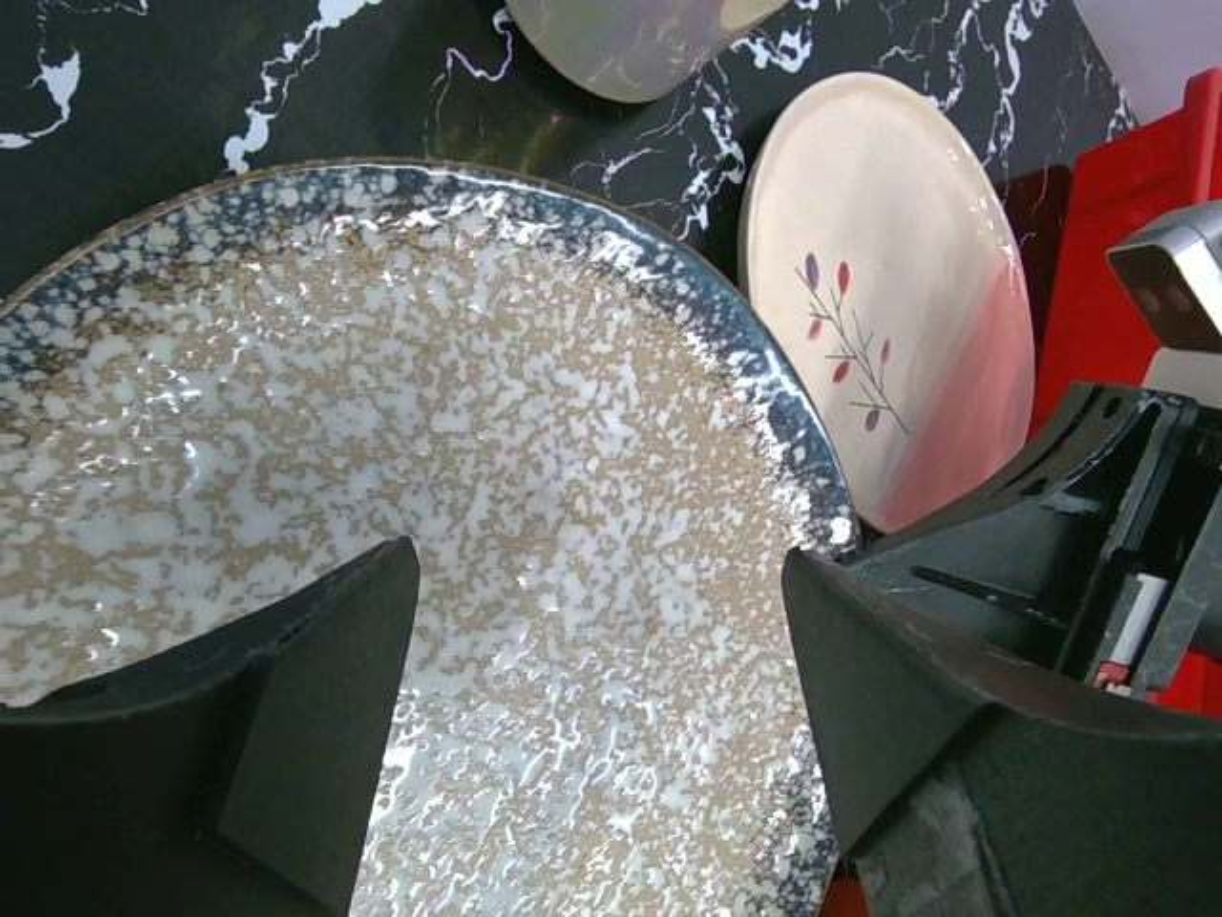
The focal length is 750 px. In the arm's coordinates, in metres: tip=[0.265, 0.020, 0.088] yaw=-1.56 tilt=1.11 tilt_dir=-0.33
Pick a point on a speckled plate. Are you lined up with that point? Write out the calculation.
Speckled plate: at (308, 363)
Going straight down, the gripper lands at: (471, 561)
Gap right in the picture ≈ -0.047 m
Gap up in the picture ≈ 0.047 m
Picture right, in the arm's axes = (cos(yaw), sin(yaw)) = (cos(-1.56), sin(-1.56)) = (0.011, -1.000)
Picture up, in the arm's axes = (-sin(yaw), cos(yaw)) = (1.000, 0.011)
Move = gap right × picture right + gap up × picture up = -0.047 × (0.011, -1.000) + 0.047 × (1.000, 0.011) = (0.046, 0.048) m
Goal = tip + move = (0.265, 0.020) + (0.046, 0.048) = (0.311, 0.068) m
Length of the move = √(0.046² + 0.048²) = 0.066 m
Lined up (within 0.02 m)? 0.066 ≥ 0.02, so no
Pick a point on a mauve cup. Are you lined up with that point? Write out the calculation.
Mauve cup: at (625, 48)
Going straight down, the gripper lands at: (471, 561)
Gap right in the picture ≈ 0.036 m
Gap up in the picture ≈ 0.157 m
Picture right, in the arm's axes = (cos(yaw), sin(yaw)) = (cos(-1.56), sin(-1.56)) = (0.011, -1.000)
Picture up, in the arm's axes = (-sin(yaw), cos(yaw)) = (1.000, 0.011)
Move = gap right × picture right + gap up × picture up = 0.036 × (0.011, -1.000) + 0.157 × (1.000, 0.011) = (0.157, -0.034) m
Goal = tip + move = (0.265, 0.020) + (0.157, -0.034) = (0.422, -0.014) m
Length of the move = √(0.157² + (-0.034)²) = 0.161 m
Lined up (within 0.02 m)? 0.161 ≥ 0.02, so no
